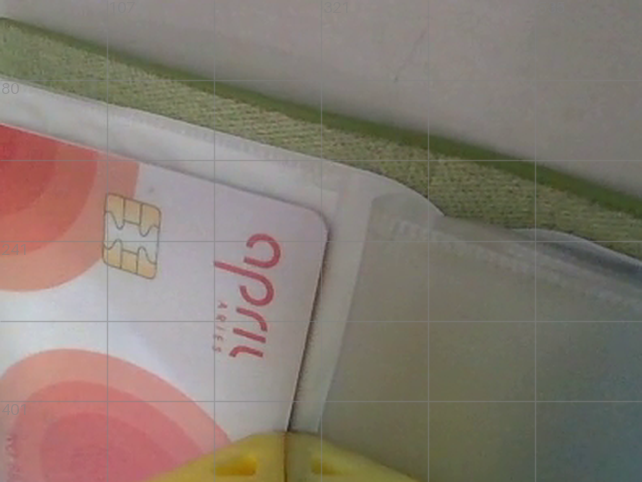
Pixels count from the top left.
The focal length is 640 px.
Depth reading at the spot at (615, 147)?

~7.0cm

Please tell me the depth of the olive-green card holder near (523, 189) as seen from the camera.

~7.4cm

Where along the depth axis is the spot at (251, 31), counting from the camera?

~8.2cm

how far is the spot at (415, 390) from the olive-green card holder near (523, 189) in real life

~3.1cm

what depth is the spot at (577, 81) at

~6.9cm

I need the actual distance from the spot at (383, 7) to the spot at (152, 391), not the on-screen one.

~6.9cm

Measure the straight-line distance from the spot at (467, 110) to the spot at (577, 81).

~1.2cm

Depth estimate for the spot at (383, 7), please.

~7.5cm

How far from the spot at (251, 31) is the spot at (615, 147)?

~4.5cm

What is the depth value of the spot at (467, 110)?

~7.5cm

